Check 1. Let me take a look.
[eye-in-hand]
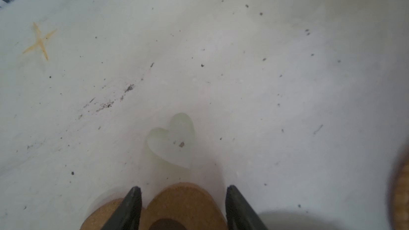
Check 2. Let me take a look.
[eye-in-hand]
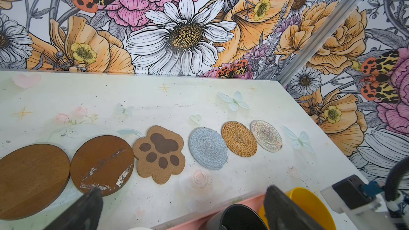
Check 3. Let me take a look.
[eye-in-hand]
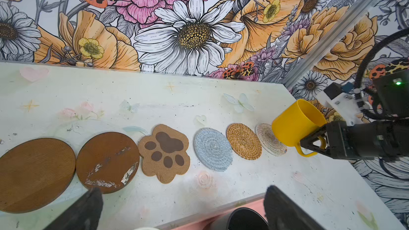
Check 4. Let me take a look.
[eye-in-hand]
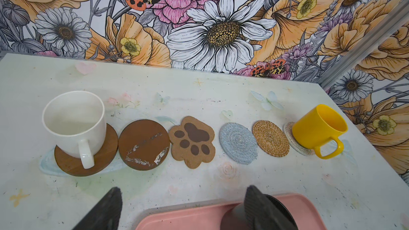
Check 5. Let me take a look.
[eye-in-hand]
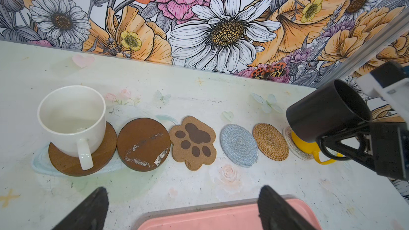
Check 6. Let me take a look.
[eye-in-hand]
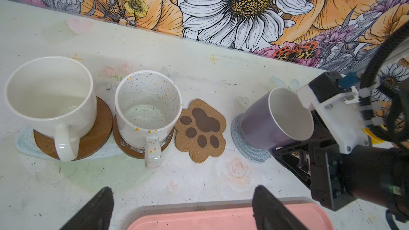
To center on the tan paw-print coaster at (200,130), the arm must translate right.
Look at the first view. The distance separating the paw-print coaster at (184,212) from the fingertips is 0.012 m.
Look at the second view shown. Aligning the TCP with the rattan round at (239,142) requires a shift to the right.
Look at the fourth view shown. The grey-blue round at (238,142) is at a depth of 0.428 m.
